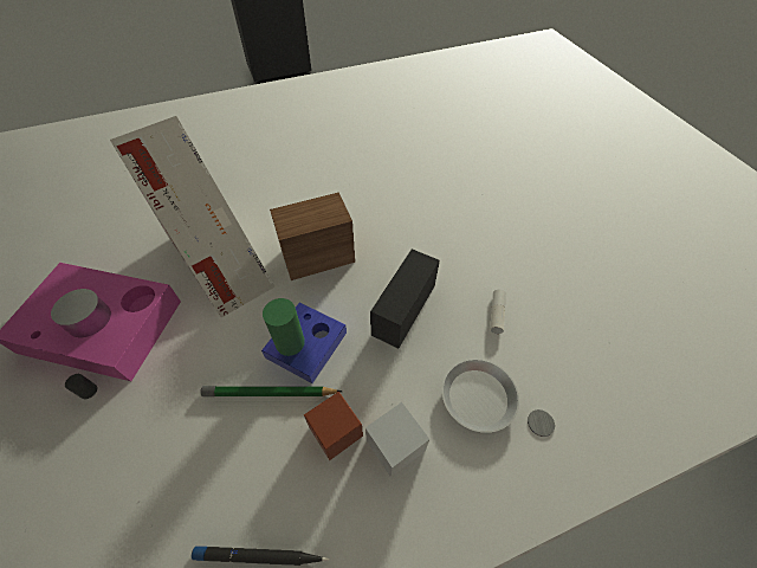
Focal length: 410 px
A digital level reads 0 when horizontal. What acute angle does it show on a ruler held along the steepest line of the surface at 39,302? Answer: 0°
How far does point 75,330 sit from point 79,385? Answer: 5.1 centimeters
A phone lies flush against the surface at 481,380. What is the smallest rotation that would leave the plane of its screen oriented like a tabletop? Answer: 0°
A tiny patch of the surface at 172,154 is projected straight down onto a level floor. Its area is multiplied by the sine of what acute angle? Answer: 46°
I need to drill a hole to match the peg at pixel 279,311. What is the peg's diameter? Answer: 2.9 centimeters
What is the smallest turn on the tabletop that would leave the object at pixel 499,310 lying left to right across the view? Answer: 77°
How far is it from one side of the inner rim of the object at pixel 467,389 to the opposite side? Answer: 7.0 centimeters
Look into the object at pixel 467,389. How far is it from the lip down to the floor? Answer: 0.9 centimeters
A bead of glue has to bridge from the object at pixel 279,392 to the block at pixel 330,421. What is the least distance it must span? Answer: 1.1 centimeters
